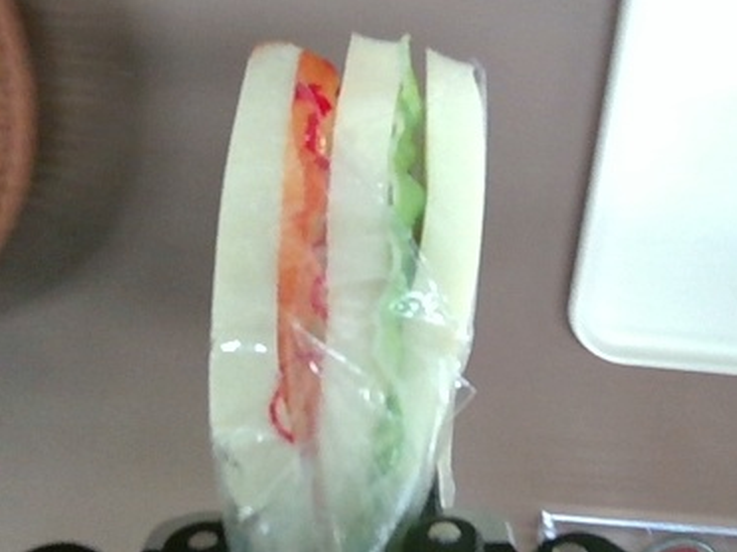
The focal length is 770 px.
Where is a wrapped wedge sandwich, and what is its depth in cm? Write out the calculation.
Location: (346, 344)
Edge pixels: (208, 350), (466, 367)
Span in the image = sqrt((466 - 208)^2 + (367 - 350)^2) = 259 px
Real span ≈ 4.0 cm
Depth = focal length * real span / span in the image = 770 * 4.0 / 259 = 11.9 cm
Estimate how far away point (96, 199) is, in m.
0.418
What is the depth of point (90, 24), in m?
0.385
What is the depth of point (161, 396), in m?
0.463
